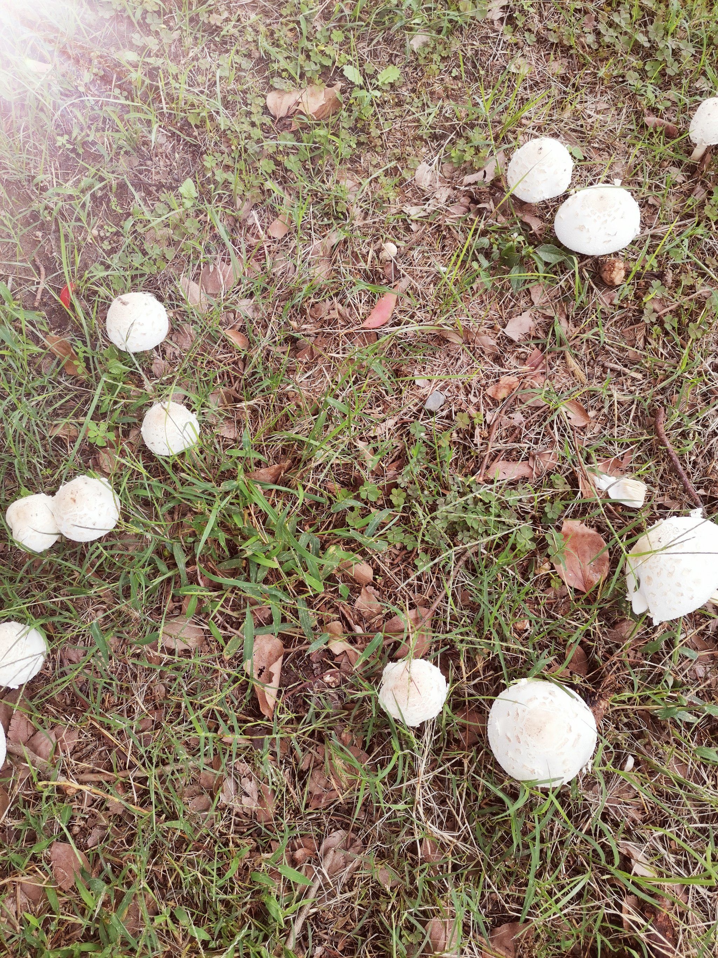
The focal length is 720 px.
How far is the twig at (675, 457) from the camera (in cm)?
95.5
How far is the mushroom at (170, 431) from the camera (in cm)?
93.2
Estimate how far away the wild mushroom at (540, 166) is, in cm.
107.6
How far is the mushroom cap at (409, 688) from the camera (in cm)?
74.6
